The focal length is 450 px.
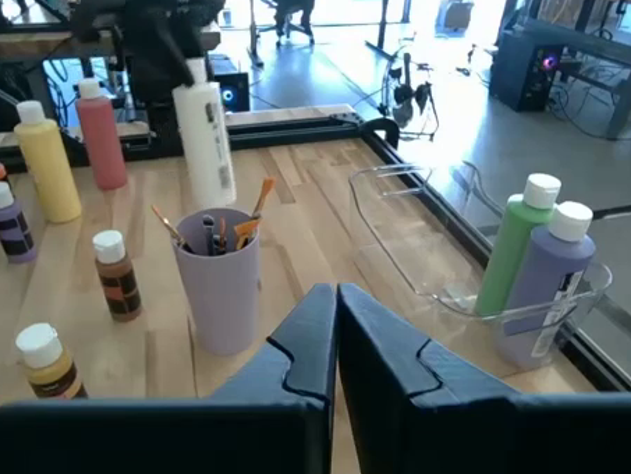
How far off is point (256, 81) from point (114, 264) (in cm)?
338.0

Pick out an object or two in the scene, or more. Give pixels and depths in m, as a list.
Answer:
- tall white paint bottle (204, 135): 0.466 m

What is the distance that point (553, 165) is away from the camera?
8.619 ft

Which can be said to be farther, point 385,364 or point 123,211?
point 123,211

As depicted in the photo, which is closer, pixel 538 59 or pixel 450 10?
pixel 538 59

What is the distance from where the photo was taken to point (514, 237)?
0.420 m

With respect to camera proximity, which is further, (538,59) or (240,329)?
(538,59)

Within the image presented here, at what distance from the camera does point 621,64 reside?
2.804 m

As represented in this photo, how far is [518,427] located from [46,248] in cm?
64.3

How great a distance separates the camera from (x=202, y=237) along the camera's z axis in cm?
41.2

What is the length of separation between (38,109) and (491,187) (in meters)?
2.250

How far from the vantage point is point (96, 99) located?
2.043 feet

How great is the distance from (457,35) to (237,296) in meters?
5.248

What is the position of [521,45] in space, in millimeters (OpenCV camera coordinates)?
(1416, -1318, 3117)

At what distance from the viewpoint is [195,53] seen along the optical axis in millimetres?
472

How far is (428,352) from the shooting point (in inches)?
2.82

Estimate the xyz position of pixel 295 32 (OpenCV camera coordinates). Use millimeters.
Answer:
(-205, -2107, 4619)

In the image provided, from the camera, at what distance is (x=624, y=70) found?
3002mm
